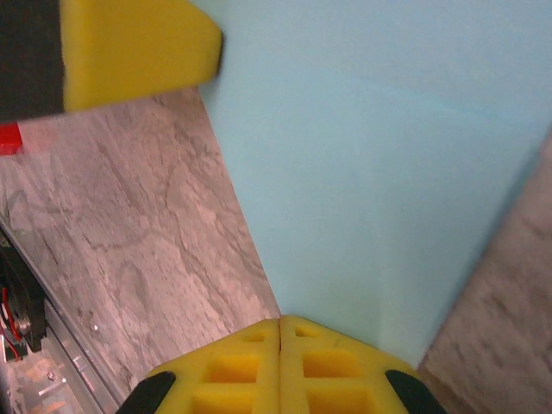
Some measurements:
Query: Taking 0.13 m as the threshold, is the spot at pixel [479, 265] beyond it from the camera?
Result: No
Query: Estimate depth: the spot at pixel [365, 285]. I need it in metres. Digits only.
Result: 0.076
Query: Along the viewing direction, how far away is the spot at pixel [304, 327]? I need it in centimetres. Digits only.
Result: 8.3
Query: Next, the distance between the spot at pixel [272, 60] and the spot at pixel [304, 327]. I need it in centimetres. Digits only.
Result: 6.6
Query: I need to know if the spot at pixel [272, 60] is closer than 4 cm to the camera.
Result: No
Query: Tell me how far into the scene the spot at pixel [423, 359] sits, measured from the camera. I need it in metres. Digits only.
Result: 0.071
